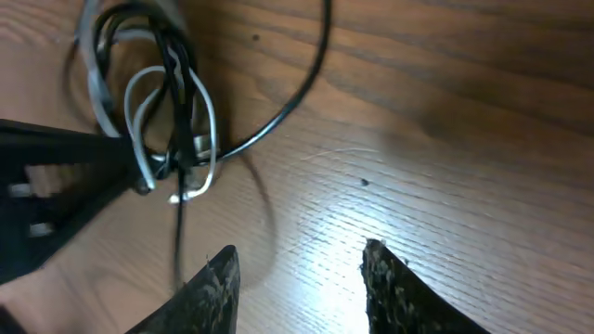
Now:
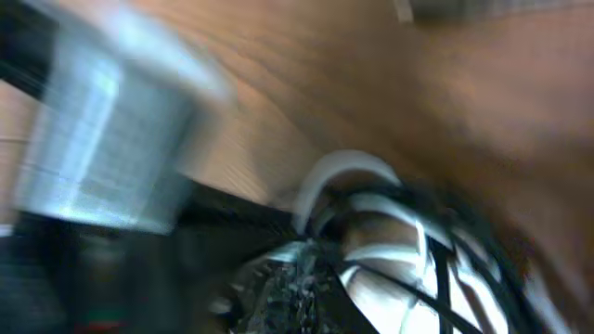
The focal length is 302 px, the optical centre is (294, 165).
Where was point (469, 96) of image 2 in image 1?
[260, 25]
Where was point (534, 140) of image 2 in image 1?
[292, 45]
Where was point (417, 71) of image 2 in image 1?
[232, 14]
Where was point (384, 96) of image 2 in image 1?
[217, 35]
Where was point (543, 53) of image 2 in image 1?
out of view
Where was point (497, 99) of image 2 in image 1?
[273, 25]
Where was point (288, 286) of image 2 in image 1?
on the gripper
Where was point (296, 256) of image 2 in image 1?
on the gripper
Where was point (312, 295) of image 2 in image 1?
on the gripper
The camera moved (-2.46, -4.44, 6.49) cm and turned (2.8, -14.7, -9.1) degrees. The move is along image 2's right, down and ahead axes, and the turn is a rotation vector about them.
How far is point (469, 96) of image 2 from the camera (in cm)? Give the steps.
In image 1: (260, 25)
Lens distortion: small
Corrected for the turn = (260, 25) rotated by (-2.8, 14.7, 9.1) degrees = (359, 43)
Parallax in x = 359 - 469 = -110 px
Pixels from centre = 359 - 294 = 65 px
Depth = (focal length · move right - pixels from centre · move ahead) / parallax = (302 · (-2.46) - 65 · 6.49) / (-110) = (-742.92 - 421.85) / (-110) = -1164.77 / (-110) = 10.6 cm
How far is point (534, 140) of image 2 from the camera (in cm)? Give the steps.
In image 1: (292, 45)
Lens distortion: small
Corrected for the turn = (292, 45) rotated by (-2.8, 14.7, 9.1) degrees = (389, 65)
Parallax in x = 389 - 534 = -145 px
Pixels from centre = 389 - 294 = 95 px
Depth = (focal length · move right - pixels from centre · move ahead) / parallax = (302 · (-2.46) - 95 · 6.49) / (-145) = (-742.92 - 616.55) / (-145) = -1359.47 / (-145) = 9.4 cm
